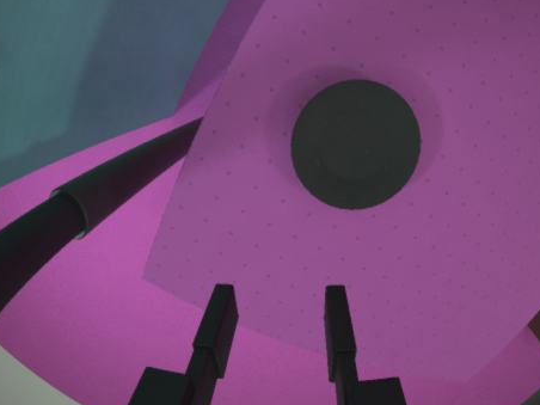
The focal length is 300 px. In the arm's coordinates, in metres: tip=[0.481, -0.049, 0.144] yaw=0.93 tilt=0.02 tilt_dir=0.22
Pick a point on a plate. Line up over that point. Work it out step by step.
Plate: pixel (355, 145)
Where the gripper would land: (289, 159)
Error right in the image ≈ 0.079 m
Error up in the image ≈ 0.018 m
Image right, in the arm's axes = (cos(yaw), sin(yaw)) = (cos(0.93), sin(0.93)) = (0.598, 0.802)
Image up, in the arm's axes = (-sin(yaw), cos(yaw)) = (-0.802, 0.598)
Move = error right × image right + error up × image up = 0.079 × (0.598, 0.802) + 0.018 × (-0.802, 0.598) = (0.033, 0.074) m
Goal = tip + move = (0.481, -0.049) + (0.033, 0.074) = (0.514, 0.025) m
Distance to move = √(0.033² + 0.074²) = 0.081 m
Lined up already (within 0.02 m)? 0.081 ≥ 0.02, so no
